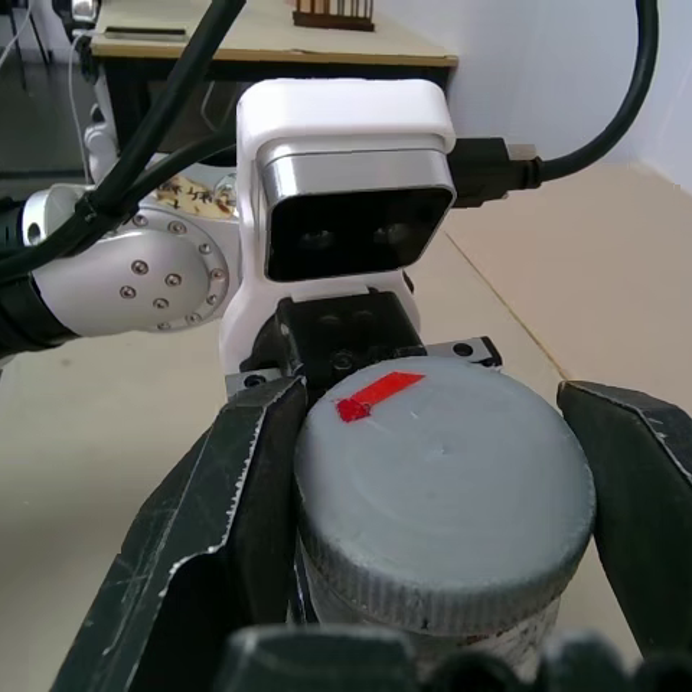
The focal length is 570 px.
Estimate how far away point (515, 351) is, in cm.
45.7
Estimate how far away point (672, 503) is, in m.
0.067
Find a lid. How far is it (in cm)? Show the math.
Location: (441, 483)
Edge pixels: (295, 452), (580, 560)
Size in pixels = sqrt((580 - 295)^2 + (560 - 452)^2) = 305 px
Actual size ≈ 4.3 cm
Distance = focal length * actual size / size in pixels = 570 * 4.3 / 305 = 8.0 cm
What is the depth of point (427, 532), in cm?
7.4
